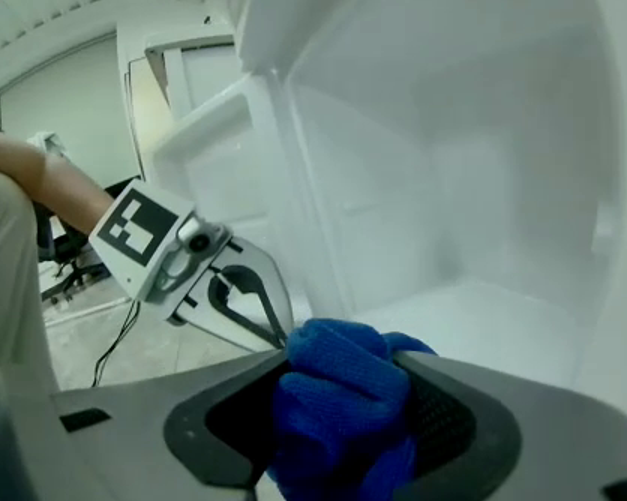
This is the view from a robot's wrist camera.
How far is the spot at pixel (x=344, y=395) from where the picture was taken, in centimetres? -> 7.8 centimetres
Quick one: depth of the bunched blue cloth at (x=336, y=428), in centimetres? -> 7.1 centimetres
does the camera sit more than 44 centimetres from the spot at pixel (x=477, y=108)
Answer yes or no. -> No
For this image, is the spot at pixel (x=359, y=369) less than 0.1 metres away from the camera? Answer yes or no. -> Yes
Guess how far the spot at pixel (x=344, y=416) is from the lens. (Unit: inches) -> 2.9 inches
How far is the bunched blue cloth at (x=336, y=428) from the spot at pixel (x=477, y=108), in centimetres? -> 28.8 centimetres
